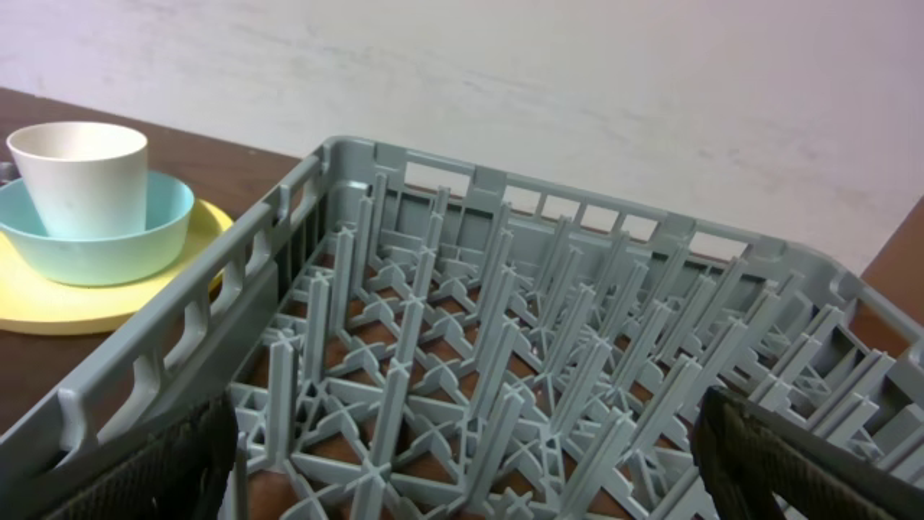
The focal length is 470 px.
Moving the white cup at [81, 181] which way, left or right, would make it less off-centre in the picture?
right

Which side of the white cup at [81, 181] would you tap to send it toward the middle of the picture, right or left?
left

